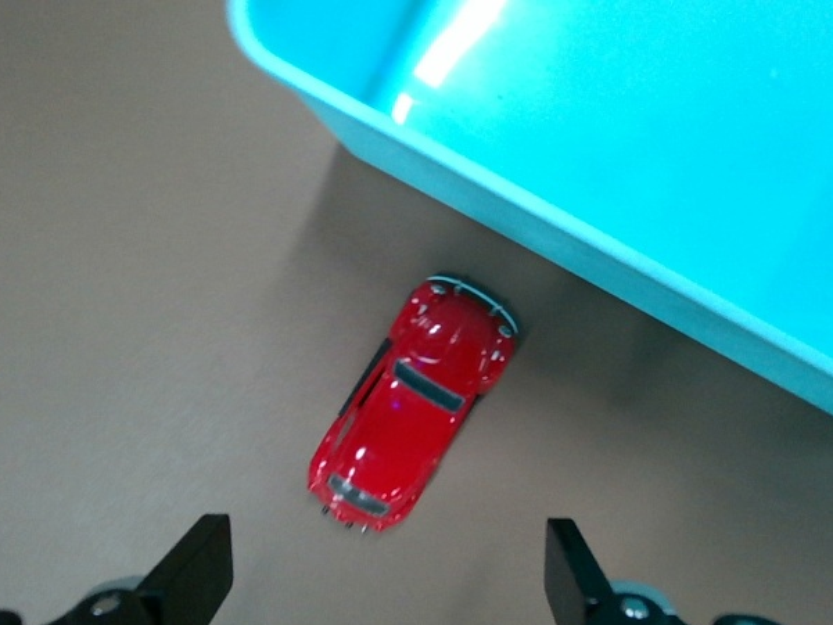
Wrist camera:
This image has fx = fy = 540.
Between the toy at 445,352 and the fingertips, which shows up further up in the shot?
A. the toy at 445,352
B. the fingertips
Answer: A
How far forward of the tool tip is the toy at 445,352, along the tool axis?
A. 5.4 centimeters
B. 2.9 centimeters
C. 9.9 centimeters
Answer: A
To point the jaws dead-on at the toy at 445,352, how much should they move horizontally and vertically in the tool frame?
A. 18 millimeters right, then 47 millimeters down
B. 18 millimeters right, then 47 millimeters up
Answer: B
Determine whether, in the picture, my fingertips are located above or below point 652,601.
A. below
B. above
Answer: B
